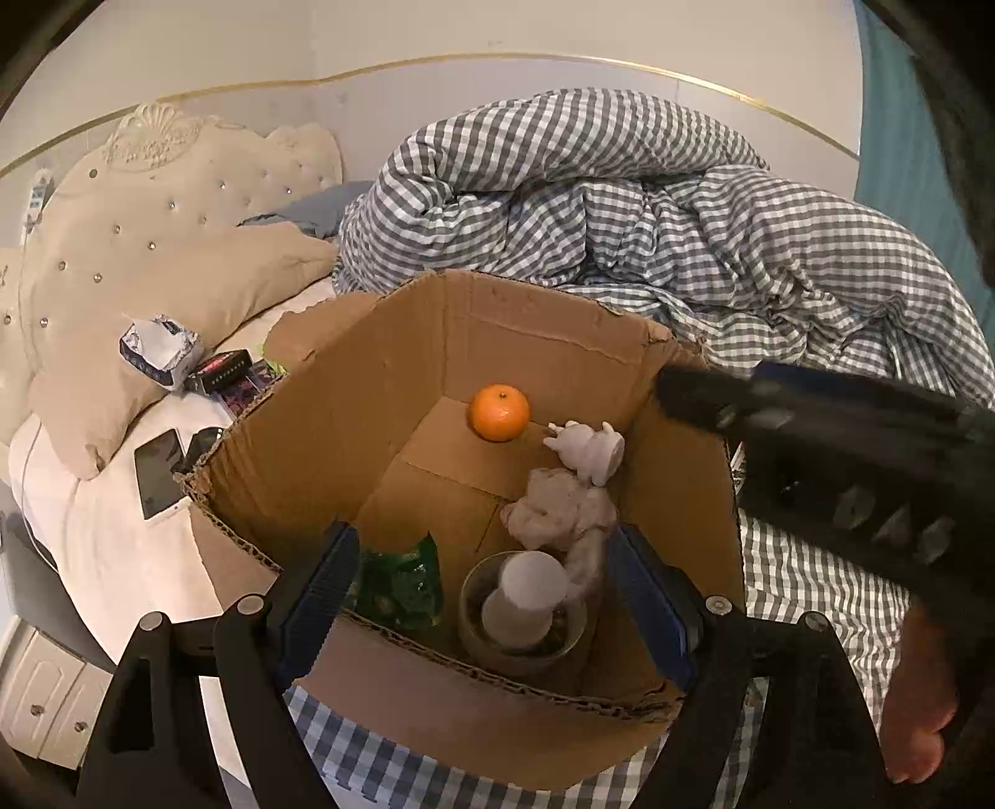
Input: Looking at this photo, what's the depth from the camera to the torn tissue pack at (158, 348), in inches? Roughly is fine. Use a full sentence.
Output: The range from the camera to the torn tissue pack at (158, 348) is 14 in.
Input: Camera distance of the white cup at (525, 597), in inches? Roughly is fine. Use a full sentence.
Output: The white cup at (525, 597) lies at roughly 7 in from the camera.
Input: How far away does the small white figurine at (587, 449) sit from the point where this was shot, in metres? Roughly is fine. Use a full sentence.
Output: The distance from the camera to the small white figurine at (587, 449) is 0.33 m.
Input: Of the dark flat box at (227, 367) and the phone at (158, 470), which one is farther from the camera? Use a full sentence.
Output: As for the phone at (158, 470) and the dark flat box at (227, 367), the farther away is the dark flat box.
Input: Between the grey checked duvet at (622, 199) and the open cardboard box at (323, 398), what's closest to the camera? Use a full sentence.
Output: Between the grey checked duvet at (622, 199) and the open cardboard box at (323, 398), the one closer to the camera is the open cardboard box.
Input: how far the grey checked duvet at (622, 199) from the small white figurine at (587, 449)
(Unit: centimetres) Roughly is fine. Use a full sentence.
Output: Between the grey checked duvet at (622, 199) and the small white figurine at (587, 449), the distance is 34 cm.
